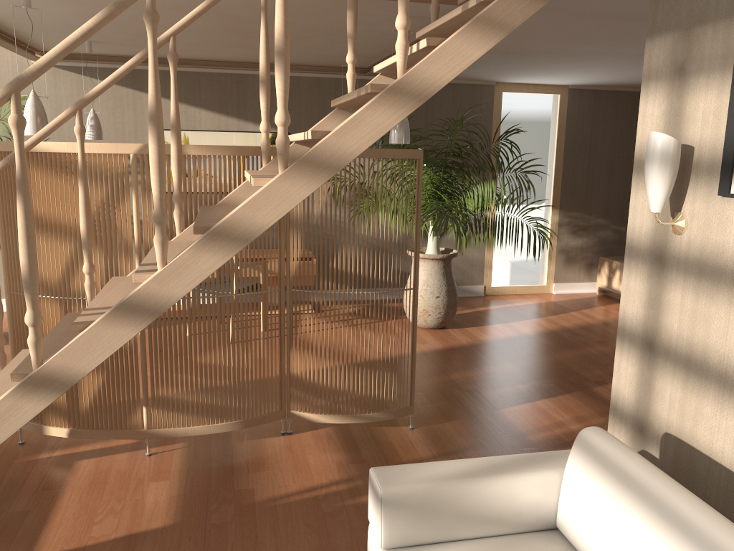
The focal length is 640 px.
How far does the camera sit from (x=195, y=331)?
3346 millimetres

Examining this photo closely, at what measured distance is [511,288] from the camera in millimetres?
7506

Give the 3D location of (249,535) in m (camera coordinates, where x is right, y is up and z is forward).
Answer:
(-0.51, -1.11, 2.73)

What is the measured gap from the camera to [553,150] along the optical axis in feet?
24.0

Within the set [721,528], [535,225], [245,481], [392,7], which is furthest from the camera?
[535,225]

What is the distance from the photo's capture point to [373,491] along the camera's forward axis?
2.09 m

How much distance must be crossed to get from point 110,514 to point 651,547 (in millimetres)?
2271

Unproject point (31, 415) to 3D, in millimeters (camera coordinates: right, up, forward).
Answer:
(-1147, -477, 2176)

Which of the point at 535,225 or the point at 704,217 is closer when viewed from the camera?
the point at 704,217

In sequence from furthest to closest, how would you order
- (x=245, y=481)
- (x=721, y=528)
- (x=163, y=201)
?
(x=245, y=481) → (x=163, y=201) → (x=721, y=528)

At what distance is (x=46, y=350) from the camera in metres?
2.46

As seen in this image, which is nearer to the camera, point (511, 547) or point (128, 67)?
point (511, 547)

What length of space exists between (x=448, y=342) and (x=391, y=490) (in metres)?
3.60

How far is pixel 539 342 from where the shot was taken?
18.4ft

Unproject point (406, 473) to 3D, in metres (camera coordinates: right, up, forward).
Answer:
(0.13, -0.66, 2.11)

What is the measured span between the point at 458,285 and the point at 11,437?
4.91 meters

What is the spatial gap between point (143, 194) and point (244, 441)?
1.48 meters

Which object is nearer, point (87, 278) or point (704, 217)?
point (704, 217)

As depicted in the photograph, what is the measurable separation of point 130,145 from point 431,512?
221cm

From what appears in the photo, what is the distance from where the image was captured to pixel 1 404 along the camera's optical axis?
215cm

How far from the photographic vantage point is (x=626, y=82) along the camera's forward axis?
22.1ft

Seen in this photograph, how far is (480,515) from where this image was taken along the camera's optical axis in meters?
2.08

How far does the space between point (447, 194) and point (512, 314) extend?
1630 millimetres
